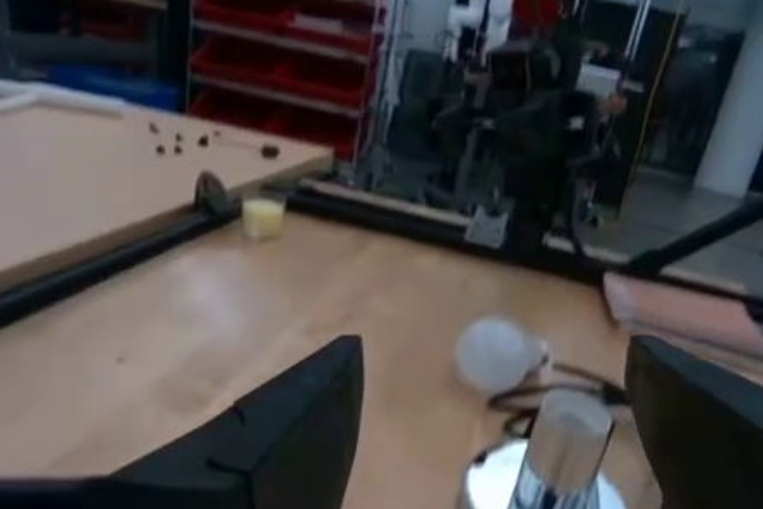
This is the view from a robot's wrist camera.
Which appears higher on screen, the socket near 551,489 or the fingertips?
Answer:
the fingertips
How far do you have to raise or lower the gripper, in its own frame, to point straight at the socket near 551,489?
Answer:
165 mm down
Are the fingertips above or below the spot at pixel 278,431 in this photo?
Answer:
above
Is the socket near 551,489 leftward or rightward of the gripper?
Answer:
right
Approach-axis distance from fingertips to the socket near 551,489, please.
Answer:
around 144 mm
